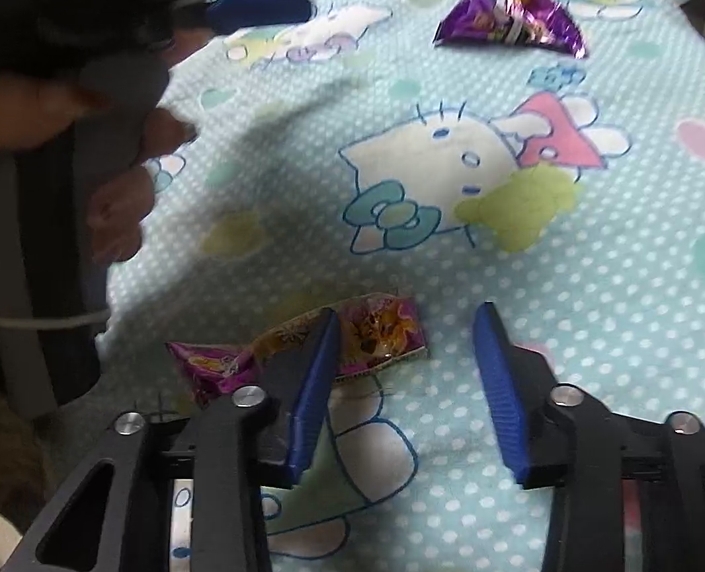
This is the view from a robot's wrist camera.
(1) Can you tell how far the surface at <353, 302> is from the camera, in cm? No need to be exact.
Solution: around 13 cm
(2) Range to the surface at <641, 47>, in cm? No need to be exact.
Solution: around 16 cm
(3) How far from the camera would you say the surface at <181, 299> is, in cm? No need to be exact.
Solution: around 17 cm
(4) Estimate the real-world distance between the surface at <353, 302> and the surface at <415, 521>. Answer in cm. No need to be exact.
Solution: around 7 cm
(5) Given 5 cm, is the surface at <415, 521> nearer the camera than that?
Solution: no
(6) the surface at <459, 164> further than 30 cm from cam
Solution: no
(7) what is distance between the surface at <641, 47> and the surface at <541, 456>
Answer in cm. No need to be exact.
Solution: around 23 cm
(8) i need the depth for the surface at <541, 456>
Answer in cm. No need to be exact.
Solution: around 7 cm
